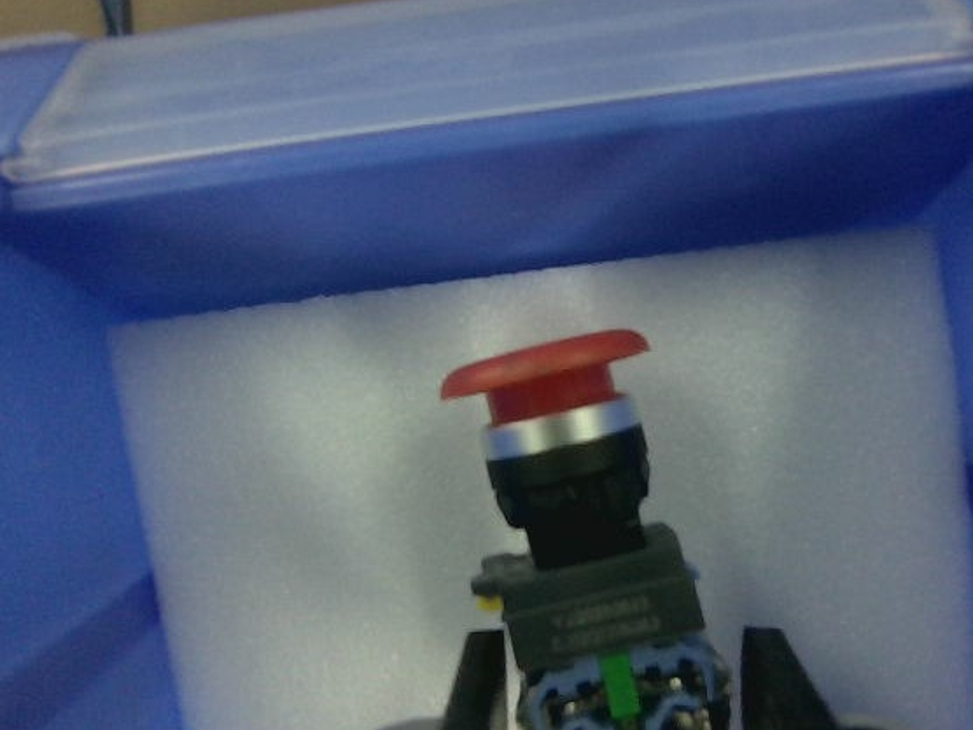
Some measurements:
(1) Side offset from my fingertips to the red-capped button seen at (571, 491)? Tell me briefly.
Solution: For the red-capped button seen at (571, 491): 0.010 m left.
